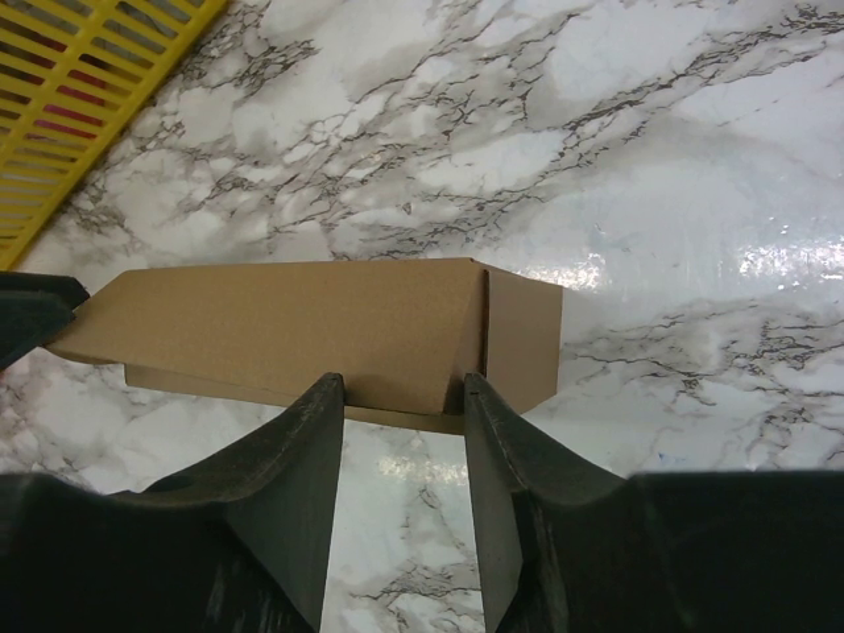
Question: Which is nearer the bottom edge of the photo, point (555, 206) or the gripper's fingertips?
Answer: the gripper's fingertips

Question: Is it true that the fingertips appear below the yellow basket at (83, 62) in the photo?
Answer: yes

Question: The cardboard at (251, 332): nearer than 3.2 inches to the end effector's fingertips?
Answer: yes

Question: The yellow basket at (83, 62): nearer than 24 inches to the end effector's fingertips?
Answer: yes

